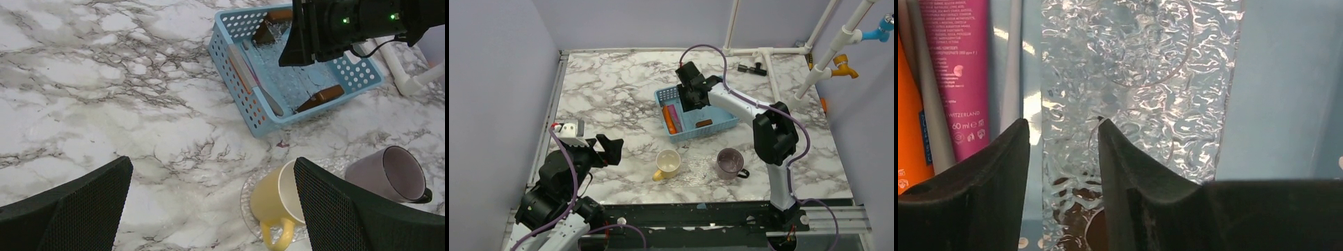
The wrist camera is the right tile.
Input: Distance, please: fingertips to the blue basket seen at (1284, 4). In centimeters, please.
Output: 14.5 cm.
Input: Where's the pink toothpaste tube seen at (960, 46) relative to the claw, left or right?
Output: Left.
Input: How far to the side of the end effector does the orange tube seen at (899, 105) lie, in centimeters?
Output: Left 8.4 cm.
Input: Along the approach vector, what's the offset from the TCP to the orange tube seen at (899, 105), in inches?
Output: 0.7 in.
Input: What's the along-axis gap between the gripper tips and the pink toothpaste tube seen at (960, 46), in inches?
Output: 1.9 in.
